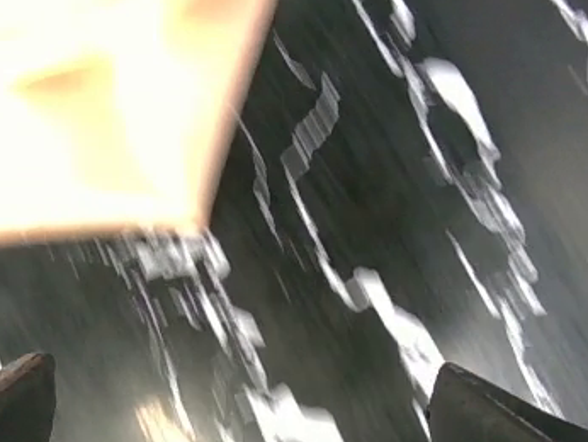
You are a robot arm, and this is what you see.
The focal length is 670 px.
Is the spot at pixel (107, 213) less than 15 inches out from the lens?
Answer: yes
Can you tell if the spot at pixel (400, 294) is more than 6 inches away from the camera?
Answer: yes
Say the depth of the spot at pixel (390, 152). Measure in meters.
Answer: approximately 0.23 meters
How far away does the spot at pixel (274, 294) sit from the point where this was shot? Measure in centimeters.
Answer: approximately 24 centimeters
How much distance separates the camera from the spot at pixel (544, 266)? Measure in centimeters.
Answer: approximately 23 centimeters
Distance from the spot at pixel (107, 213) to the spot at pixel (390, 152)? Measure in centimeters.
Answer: approximately 10 centimeters
